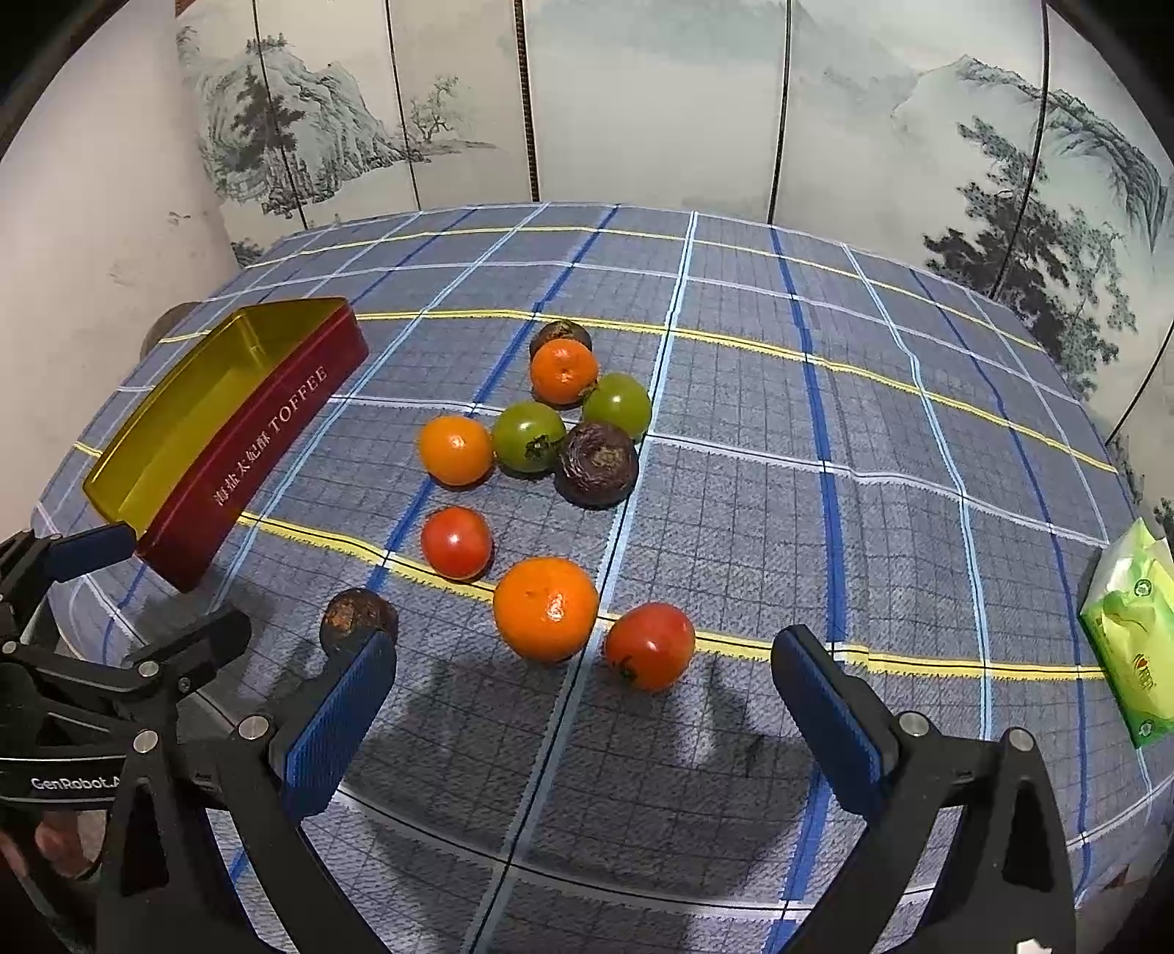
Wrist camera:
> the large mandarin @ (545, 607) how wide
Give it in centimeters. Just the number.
3.8
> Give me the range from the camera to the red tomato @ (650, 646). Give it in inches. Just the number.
5.8
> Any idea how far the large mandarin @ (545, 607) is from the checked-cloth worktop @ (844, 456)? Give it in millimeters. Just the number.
192
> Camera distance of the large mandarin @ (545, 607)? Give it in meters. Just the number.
0.153
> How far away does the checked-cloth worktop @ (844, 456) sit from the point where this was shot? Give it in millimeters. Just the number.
229
